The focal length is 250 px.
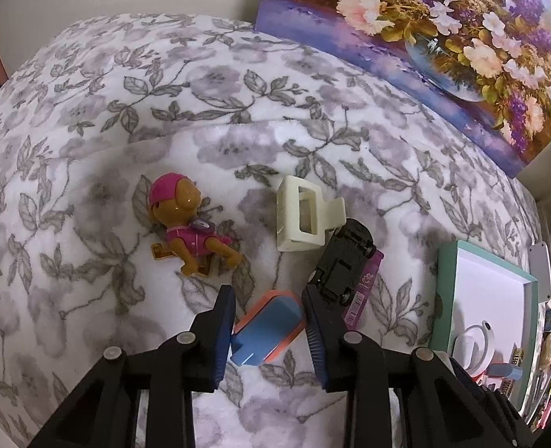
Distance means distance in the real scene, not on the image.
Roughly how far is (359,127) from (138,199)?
22.8cm

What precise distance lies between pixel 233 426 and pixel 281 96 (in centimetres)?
32.2

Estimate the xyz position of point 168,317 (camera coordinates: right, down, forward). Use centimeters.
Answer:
(-7.7, 6.7, 15.6)

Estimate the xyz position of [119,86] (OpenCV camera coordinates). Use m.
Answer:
(-0.190, -0.172, 0.221)

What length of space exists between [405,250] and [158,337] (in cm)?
22.8

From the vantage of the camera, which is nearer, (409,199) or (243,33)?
(409,199)

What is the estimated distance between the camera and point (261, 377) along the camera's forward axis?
0.154 m

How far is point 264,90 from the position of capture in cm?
25.2

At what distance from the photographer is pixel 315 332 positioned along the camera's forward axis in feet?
0.292

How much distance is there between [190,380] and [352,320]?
5.60 inches

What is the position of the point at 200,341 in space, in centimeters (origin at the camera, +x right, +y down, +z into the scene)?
(-2.6, 4.1, 7.6)

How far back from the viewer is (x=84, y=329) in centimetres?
13.5

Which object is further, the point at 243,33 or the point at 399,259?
the point at 243,33

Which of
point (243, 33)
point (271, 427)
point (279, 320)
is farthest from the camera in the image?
point (243, 33)

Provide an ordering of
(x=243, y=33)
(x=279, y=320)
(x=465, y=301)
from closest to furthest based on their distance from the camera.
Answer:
(x=279, y=320), (x=465, y=301), (x=243, y=33)

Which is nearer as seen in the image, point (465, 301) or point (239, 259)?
point (239, 259)

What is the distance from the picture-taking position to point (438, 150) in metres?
0.284

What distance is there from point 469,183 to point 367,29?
10.80 inches

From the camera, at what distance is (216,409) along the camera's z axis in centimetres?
13.8

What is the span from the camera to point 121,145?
187 millimetres

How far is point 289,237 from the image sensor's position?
0.165m

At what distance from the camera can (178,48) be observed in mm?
262

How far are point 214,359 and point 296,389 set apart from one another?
4.88 inches
